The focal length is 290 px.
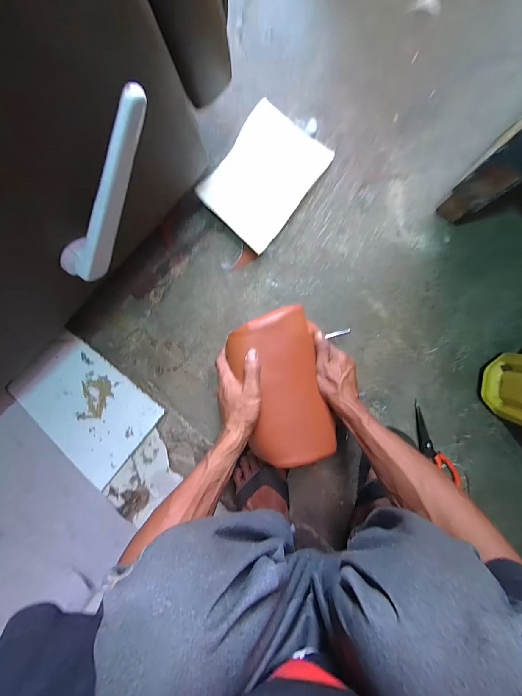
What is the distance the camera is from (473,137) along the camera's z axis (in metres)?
0.52

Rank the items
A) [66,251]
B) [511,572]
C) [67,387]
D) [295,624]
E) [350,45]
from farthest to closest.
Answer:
[67,387], [350,45], [66,251], [295,624], [511,572]

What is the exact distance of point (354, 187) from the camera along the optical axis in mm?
529

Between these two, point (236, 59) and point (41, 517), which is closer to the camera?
point (236, 59)

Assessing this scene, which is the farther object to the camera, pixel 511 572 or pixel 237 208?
pixel 237 208

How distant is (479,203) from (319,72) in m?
0.36

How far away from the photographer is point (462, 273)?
52.5cm

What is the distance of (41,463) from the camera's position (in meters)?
0.63

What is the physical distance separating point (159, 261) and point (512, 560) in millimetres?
650

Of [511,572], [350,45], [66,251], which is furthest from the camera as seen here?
[350,45]

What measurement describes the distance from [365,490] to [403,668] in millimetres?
400

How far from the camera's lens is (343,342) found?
1.827 ft

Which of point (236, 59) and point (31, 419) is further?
point (31, 419)

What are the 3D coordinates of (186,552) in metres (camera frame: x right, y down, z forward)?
(-0.058, 0.159, 0.227)

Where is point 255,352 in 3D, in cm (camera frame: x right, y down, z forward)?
(-0.9, 0.7, 44.0)

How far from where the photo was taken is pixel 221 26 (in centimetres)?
37.0

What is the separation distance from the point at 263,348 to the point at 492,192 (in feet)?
1.27

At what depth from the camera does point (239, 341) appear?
1.498 ft

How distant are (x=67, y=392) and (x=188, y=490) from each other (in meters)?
0.38

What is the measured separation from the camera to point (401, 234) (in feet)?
1.74

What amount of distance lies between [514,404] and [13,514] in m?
1.00

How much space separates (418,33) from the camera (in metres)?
0.50

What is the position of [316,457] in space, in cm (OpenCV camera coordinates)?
(8.9, 17.6, 46.9)
